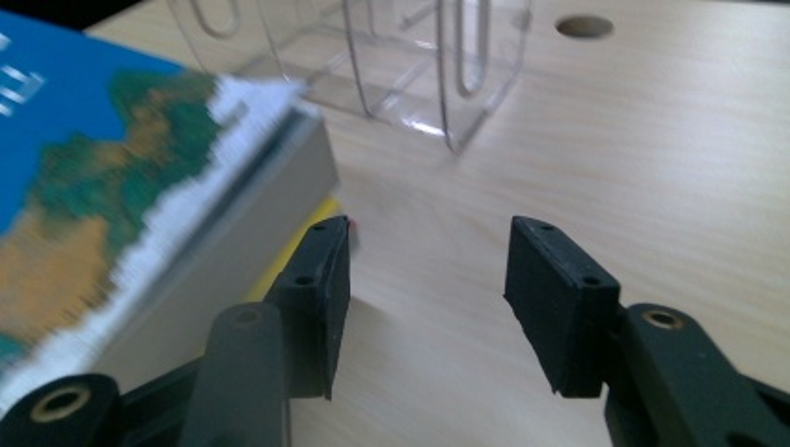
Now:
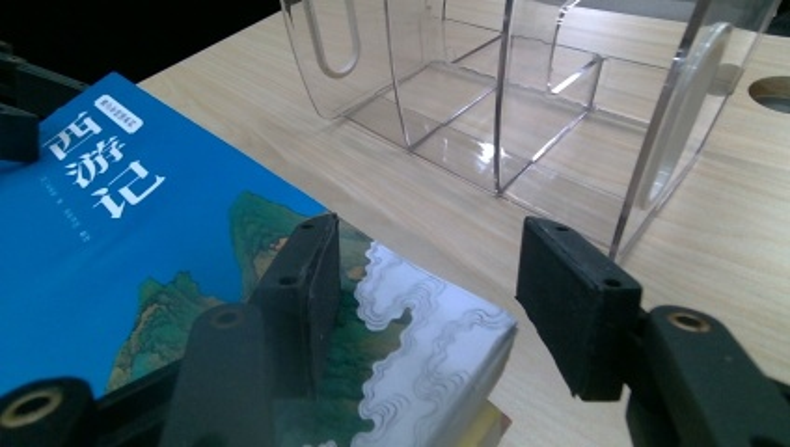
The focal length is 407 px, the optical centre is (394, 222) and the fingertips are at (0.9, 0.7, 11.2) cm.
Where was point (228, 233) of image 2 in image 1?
[108, 99]
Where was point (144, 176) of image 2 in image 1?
[22, 78]
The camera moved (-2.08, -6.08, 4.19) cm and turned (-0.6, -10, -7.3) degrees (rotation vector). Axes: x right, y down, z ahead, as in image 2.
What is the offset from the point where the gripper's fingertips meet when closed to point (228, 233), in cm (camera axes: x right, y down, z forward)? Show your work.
Same point in image 1: (108, 99)
Lens distortion: small
Without the rotation = (108, 99) rotated by (0.6, 10, 7.3) degrees = (218, 78)
Shift in y = 78 - 233 = -155 px
Pixels from centre = 78 - 222 = -144 px
Depth = (focal length × move down - pixels from centre × move ahead) / shift = (407 × (-6.08) - (-144) × 4.19) / (-155) = (-2474.56 - (-603.36)) / (-155) = -1871.2 / (-155) = 12.1 cm
Right of the camera = (x - centre x) × depth / focal length = (228 - 394) × 12.1 / 407 = -4.9 cm
Down from the camera = (y - centre y) × depth / focal length = (233 - 222) × 12.1 / 407 = 0.3 cm
From the fingertips = (right, down, depth) - fingertips = (-4.9, 0.3, 12.1) - (0.9, 0.7, 11.2) = (-5.8, -0.4, 0.9) cm
Between the fingers? no
